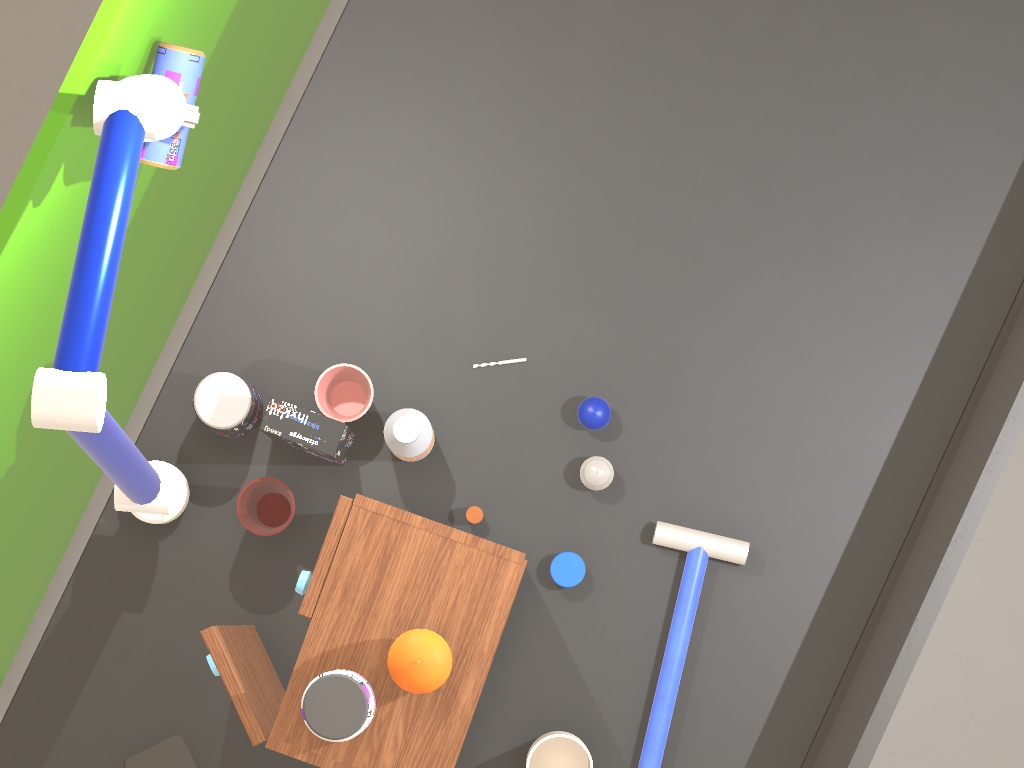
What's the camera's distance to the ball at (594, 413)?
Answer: roughly 3.24 meters
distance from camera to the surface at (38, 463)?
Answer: roughly 3.56 meters
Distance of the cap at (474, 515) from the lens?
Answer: roughly 3.25 meters
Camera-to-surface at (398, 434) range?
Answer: roughly 3.14 meters
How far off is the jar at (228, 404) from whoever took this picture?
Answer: roughly 3.15 meters
